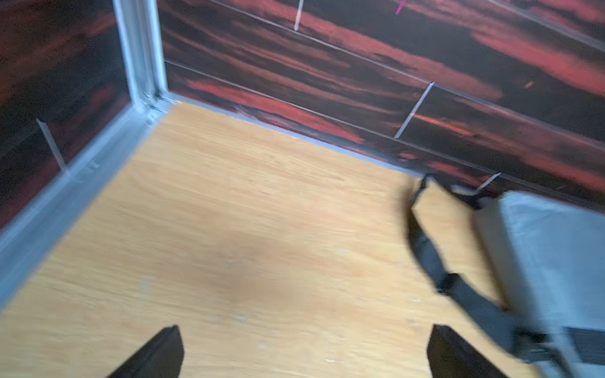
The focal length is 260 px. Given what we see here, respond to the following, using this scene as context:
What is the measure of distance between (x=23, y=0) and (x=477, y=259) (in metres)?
0.654

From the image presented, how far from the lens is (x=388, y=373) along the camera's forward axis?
0.278 m

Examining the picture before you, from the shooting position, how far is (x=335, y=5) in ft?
1.164

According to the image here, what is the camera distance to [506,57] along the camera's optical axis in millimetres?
375

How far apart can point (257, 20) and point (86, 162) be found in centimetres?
30.6

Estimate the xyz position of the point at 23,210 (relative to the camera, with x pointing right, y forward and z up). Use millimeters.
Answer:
(-325, 292, -23)

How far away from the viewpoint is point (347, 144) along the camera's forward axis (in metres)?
0.512

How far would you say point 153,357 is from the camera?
8.3 centimetres

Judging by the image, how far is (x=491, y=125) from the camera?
0.454 meters

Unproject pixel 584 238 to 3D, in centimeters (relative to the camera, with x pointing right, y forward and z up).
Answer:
(45.6, 42.9, -7.5)

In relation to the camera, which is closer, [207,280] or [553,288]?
[207,280]

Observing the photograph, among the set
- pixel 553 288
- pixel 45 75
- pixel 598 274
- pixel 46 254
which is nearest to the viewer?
pixel 46 254

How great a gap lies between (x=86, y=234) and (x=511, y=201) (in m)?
0.603

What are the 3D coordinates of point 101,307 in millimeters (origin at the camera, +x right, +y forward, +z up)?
(-194, 244, -107)

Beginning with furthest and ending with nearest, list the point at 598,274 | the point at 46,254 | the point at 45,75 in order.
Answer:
the point at 598,274 > the point at 45,75 > the point at 46,254

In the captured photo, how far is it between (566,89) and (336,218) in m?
0.393

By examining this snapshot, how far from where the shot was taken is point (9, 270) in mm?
248

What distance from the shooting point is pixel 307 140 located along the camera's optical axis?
0.503m

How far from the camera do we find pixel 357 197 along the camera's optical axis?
1.435ft

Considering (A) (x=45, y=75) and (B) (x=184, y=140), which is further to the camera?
(B) (x=184, y=140)

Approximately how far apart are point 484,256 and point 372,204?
0.200 m

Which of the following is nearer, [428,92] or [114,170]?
[114,170]

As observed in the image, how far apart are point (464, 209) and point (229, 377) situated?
477 millimetres
